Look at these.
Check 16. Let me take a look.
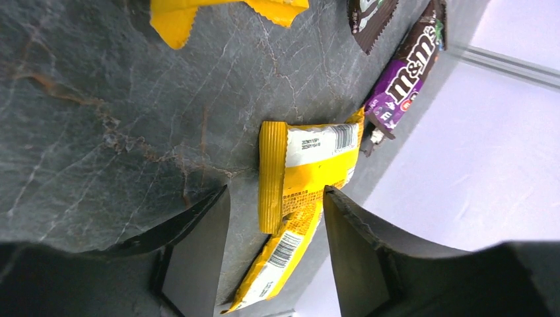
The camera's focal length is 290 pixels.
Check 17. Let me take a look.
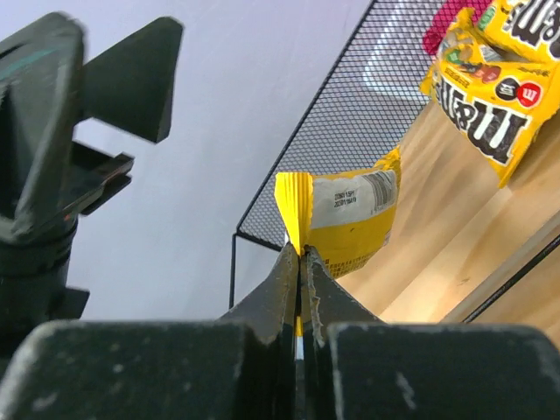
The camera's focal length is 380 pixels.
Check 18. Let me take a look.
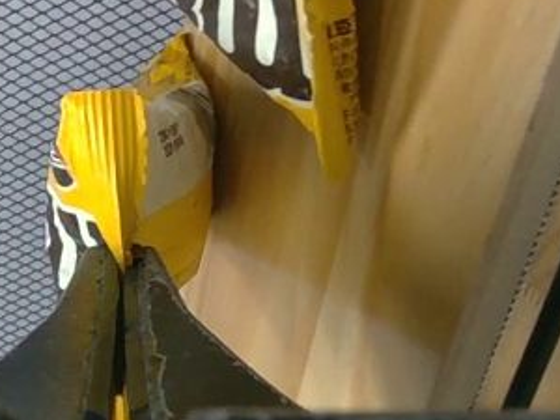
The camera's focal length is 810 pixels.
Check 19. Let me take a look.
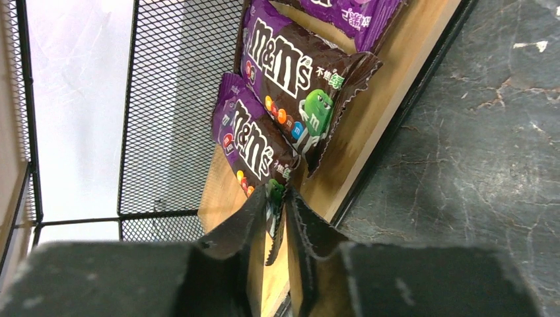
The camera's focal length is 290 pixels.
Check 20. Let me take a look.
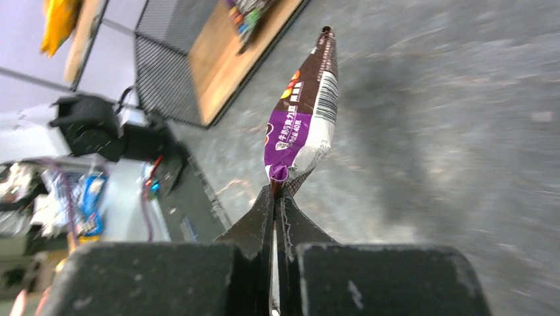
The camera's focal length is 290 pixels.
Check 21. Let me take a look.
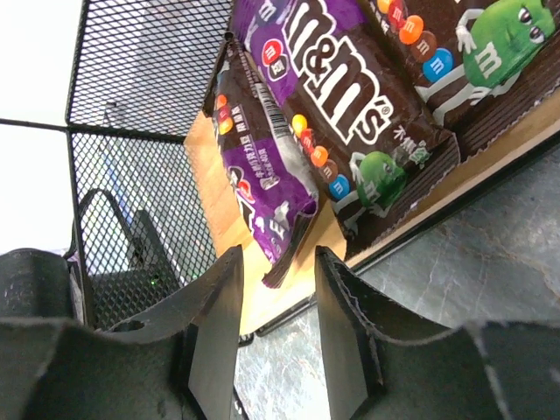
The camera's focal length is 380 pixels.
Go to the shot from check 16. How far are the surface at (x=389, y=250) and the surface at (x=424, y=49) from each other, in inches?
It's about 9.5 inches.
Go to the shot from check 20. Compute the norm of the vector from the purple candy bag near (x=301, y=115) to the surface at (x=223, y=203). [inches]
Looks like 8.7 inches.
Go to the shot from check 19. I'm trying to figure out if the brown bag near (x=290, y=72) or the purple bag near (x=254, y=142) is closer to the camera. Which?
That's the brown bag.
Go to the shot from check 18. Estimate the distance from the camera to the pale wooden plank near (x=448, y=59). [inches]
It's about 4.6 inches away.
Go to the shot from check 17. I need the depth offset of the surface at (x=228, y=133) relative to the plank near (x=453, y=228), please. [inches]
Roughly 15.0 inches.
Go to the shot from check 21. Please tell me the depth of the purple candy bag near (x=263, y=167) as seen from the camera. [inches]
Roughly 6.5 inches from the viewpoint.
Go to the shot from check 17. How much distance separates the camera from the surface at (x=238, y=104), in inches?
Depth: 23.4 inches.
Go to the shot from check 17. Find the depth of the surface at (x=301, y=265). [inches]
It's roughly 4.7 inches from the lens.
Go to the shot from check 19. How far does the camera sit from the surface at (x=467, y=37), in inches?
4.3 inches, roughly.
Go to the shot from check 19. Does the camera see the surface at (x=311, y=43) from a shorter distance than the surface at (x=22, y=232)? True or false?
True.
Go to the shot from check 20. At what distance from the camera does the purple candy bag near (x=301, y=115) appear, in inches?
Estimated at 5.7 inches.
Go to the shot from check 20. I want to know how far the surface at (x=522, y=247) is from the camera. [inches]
Maybe 5.5 inches.
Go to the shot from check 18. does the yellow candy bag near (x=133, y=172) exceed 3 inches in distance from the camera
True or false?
True.
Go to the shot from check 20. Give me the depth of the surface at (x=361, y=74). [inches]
Estimated at 8.9 inches.
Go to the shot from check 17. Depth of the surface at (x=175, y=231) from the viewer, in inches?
25.0 inches, roughly.
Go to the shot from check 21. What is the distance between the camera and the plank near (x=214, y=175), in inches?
It's roughly 9.9 inches from the lens.
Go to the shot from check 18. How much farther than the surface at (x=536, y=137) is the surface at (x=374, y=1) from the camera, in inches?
Close to 1.2 inches.
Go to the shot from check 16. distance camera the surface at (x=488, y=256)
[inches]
I'd estimate 1.5 inches.
